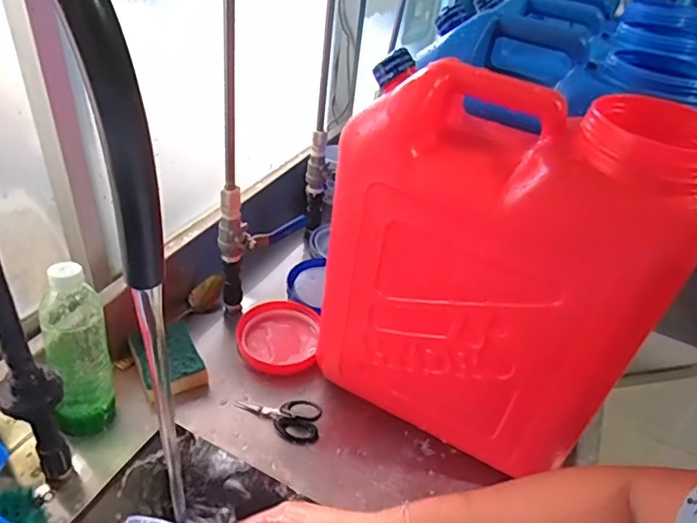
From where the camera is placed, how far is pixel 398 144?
0.462 metres

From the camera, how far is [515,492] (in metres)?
0.424

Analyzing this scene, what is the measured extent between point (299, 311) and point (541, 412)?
37.7cm

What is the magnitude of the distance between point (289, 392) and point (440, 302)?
0.280 metres

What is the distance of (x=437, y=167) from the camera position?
1.519 ft

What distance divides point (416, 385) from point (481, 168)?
252 mm

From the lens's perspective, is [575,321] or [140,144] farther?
[575,321]

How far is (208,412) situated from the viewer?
0.645 metres

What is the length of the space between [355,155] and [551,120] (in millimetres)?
173

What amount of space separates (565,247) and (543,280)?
34mm

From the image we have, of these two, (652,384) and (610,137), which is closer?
(610,137)

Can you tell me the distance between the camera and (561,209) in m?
0.417

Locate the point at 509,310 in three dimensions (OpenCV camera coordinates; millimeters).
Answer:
(146, 44, 473)

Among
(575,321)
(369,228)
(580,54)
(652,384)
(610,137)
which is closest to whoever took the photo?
(610,137)

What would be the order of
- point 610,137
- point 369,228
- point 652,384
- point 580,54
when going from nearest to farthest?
point 610,137, point 369,228, point 580,54, point 652,384

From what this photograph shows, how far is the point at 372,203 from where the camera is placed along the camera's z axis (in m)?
0.490

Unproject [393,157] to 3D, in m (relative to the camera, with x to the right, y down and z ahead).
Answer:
(0.040, -0.093, 0.466)

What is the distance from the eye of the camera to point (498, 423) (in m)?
0.547

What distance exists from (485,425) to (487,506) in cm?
14.7

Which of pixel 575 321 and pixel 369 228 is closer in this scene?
pixel 575 321

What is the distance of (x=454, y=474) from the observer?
0.616 metres

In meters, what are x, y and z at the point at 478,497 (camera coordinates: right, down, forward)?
(0.105, 0.192, 0.424)

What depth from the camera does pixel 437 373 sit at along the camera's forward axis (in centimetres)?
55.1
